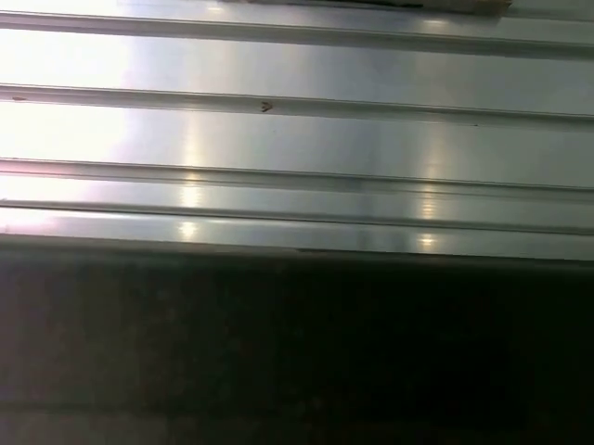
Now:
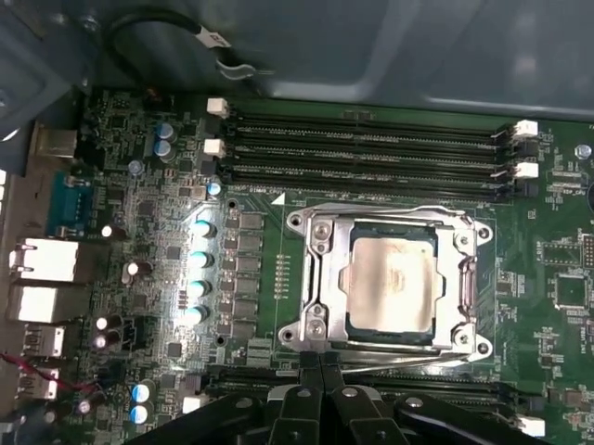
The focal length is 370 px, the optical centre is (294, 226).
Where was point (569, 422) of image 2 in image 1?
out of view
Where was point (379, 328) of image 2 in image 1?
out of view
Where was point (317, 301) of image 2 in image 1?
out of view
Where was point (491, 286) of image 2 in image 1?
out of view
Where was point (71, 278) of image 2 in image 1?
out of view
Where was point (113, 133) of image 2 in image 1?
out of view
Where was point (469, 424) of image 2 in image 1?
on the gripper
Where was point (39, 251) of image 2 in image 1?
out of view
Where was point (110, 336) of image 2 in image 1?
out of view
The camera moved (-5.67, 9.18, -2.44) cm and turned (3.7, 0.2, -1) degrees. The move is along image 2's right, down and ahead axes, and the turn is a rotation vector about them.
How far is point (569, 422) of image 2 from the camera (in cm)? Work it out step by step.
Same point in image 1: out of view, so can't triangulate
Estimated depth: about 17.4 cm
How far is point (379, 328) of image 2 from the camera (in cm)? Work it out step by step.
Same point in image 1: out of view, so can't triangulate
Estimated depth: about 17.1 cm
